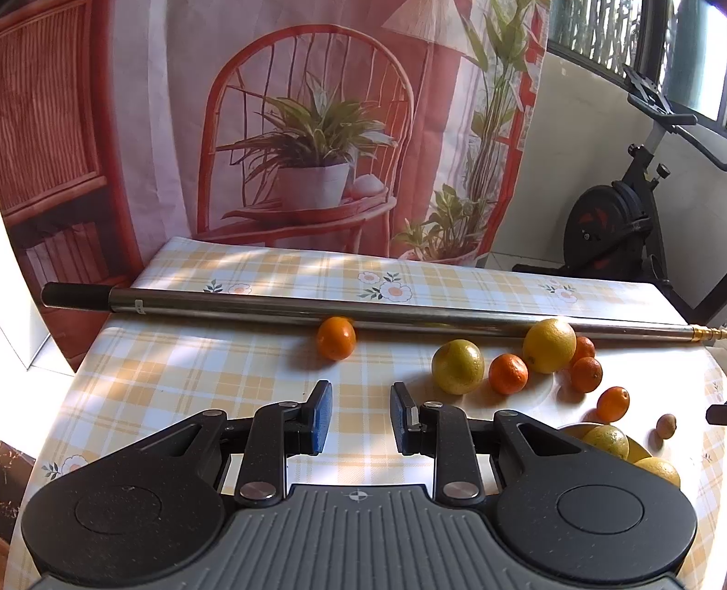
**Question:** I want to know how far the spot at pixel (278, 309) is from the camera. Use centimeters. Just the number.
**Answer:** 32.7

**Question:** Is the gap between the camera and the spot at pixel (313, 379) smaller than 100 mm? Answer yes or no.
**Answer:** no

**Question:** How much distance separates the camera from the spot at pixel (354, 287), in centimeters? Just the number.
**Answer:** 41.0

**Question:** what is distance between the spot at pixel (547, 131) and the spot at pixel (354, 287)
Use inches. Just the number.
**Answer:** 51.5

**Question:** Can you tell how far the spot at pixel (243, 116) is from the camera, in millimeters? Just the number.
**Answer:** 442

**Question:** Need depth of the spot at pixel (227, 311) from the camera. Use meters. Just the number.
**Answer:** 0.322

